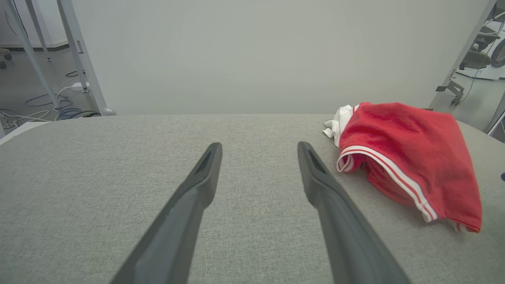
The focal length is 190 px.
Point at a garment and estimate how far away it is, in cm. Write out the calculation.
Position in the image: (400, 140)
Opposite edges: (397, 202), (417, 108)
Span in the image = √((417 − 397)² + (202 − 108)²) = 96 px
Real span ≈ 11.7 cm
Depth = focal length × real span ÷ span in the image = 190 × 11.7 ÷ 96 = 23.2 cm
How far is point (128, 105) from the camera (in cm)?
63.4
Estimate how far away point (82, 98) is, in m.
1.225
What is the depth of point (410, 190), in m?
0.206
